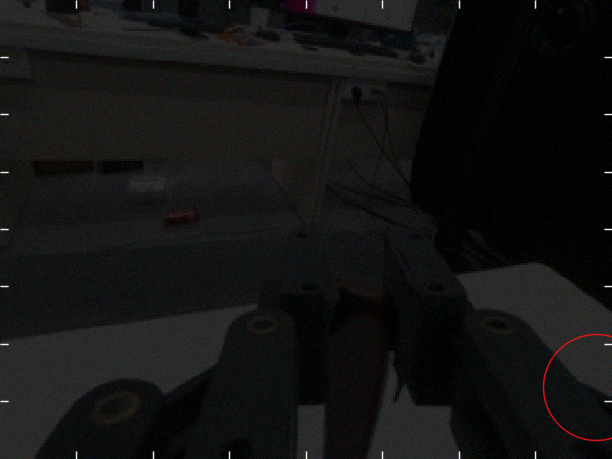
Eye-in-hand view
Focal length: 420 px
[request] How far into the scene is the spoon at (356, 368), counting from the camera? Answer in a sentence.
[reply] In camera coordinates, the spoon at (356, 368) has a depth of 0.09 metres.
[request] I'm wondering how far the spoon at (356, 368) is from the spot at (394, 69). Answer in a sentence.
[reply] The spoon at (356, 368) lies at a distance from the spot at (394, 69) of about 1.67 metres.
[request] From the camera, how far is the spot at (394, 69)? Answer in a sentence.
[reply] The camera's distance to the spot at (394, 69) comes out to 1.60 metres.
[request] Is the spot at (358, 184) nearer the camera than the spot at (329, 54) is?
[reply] nope
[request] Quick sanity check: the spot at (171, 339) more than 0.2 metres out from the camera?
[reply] yep
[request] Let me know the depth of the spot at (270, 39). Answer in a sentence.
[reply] In this image, the depth of the spot at (270, 39) is roughly 1.58 metres.
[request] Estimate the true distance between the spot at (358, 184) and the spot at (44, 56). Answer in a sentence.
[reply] distance from the spot at (358, 184) to the spot at (44, 56) is roughly 1.59 metres
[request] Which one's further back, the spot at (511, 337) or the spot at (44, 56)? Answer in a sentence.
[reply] Of the spot at (511, 337) and the spot at (44, 56), the more distant from the viewpoint is the spot at (44, 56).
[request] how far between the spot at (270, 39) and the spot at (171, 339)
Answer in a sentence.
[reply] The distance separating the spot at (270, 39) and the spot at (171, 339) is roughly 1.43 metres.
